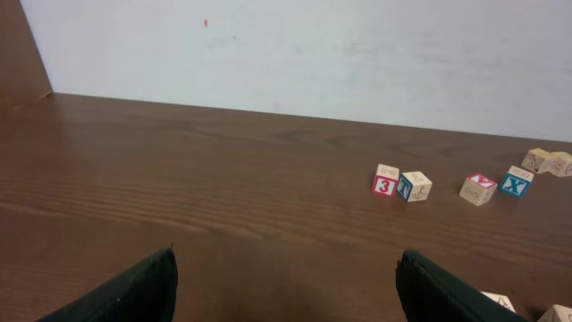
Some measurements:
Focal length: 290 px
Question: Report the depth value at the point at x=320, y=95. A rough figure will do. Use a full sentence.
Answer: The distance between the lens and the point at x=320, y=95 is 58 cm.

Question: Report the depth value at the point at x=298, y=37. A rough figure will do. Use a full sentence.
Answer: The distance between the lens and the point at x=298, y=37 is 53 cm.

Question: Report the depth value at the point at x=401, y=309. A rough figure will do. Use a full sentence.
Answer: The distance between the lens and the point at x=401, y=309 is 26 cm.

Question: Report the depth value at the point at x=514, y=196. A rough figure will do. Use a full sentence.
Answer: The distance between the lens and the point at x=514, y=196 is 42 cm.

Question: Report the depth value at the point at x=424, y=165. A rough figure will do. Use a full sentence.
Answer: The distance between the lens and the point at x=424, y=165 is 48 cm.

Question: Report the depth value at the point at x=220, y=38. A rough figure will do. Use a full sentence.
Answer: The distance between the lens and the point at x=220, y=38 is 54 cm.

